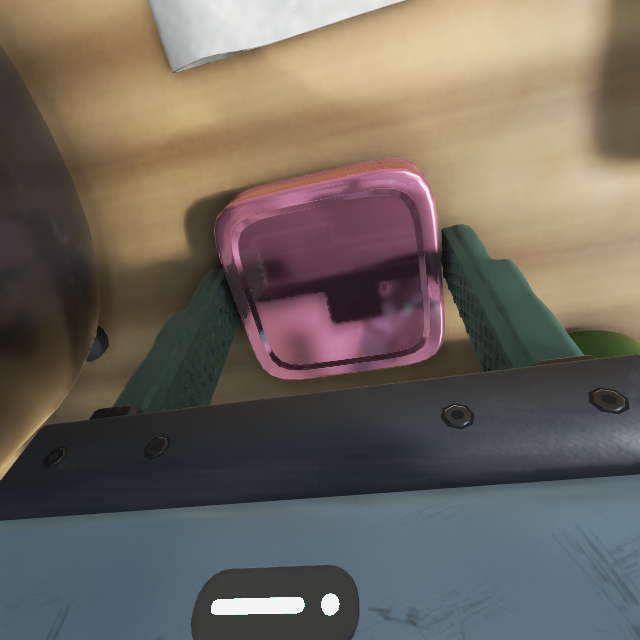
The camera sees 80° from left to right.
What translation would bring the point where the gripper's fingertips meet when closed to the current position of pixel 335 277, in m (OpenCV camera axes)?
(0.000, 0.004, -0.014)

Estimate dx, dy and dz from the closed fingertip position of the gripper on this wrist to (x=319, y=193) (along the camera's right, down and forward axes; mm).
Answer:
(-6, -21, -29)

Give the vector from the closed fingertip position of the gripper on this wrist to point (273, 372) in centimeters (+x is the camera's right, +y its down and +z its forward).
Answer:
(-2.5, 4.1, 0.8)

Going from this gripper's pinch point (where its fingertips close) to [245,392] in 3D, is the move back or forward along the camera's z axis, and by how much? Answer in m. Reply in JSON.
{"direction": "forward", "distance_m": 0.046}

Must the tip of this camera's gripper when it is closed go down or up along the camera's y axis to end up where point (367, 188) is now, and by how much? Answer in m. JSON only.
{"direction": "up", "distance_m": 0.022}

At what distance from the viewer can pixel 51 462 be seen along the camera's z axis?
6.9cm

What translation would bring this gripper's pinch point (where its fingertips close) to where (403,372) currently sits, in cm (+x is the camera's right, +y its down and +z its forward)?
(3.4, 4.5, 3.3)

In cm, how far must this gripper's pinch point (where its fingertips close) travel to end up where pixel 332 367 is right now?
3.9

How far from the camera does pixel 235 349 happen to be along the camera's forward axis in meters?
0.18

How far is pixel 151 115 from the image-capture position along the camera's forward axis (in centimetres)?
13.7

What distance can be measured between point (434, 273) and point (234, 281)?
7.1 centimetres

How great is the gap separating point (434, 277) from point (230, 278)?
0.239 ft

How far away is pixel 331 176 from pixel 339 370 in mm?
75

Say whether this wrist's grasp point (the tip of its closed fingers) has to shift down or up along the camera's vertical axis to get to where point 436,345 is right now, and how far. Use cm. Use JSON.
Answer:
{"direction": "down", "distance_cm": 2.9}

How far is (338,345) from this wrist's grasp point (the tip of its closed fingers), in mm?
30

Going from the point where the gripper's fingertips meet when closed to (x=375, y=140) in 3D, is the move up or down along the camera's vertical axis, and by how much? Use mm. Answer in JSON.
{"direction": "up", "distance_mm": 44}

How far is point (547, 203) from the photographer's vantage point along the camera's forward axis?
0.464ft

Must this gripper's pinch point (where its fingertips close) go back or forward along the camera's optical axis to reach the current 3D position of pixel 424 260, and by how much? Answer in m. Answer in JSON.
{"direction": "back", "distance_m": 0.020}

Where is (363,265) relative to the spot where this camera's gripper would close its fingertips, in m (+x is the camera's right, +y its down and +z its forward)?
(0.009, 0.000, -0.017)

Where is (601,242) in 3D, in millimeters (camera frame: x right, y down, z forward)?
(108, -30, 147)
